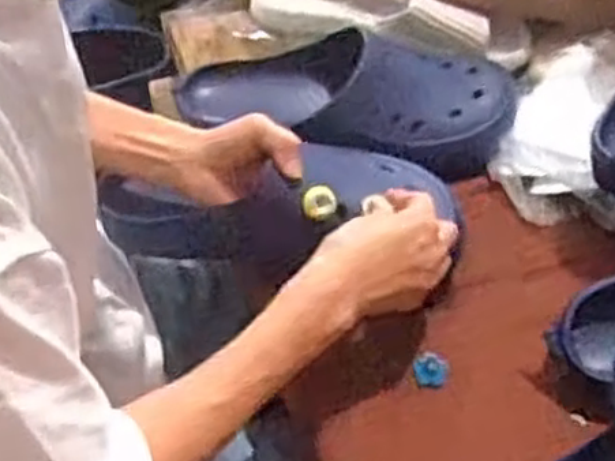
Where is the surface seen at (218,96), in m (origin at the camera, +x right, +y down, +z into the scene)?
(-0.077, -0.117, 0.846)

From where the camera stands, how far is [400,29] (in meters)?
0.87

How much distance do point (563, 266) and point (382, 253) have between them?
0.789ft

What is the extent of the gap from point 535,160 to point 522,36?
0.504ft

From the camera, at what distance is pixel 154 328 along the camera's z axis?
0.81 m

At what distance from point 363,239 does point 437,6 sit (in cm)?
34.1

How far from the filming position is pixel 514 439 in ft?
2.20

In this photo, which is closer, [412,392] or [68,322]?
[68,322]

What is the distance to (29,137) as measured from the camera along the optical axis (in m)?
0.48

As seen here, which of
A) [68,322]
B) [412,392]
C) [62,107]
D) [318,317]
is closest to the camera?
[68,322]

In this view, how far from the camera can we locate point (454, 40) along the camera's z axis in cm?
88.5

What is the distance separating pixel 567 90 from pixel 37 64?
0.55 metres

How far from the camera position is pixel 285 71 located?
2.767 feet

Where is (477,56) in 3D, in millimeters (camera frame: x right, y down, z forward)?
(155, -158, 877)

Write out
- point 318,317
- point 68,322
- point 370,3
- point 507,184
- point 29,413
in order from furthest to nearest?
point 370,3 > point 507,184 > point 318,317 > point 68,322 > point 29,413

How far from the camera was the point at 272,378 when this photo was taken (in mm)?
600

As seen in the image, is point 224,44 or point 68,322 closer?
point 68,322

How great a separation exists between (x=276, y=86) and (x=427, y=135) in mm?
139

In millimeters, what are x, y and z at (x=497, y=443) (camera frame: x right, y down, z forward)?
(130, 146, 670)

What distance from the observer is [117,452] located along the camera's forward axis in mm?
511

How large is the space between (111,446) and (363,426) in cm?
22.1

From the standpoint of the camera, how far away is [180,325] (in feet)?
2.77

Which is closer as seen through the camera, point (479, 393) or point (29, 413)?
point (29, 413)
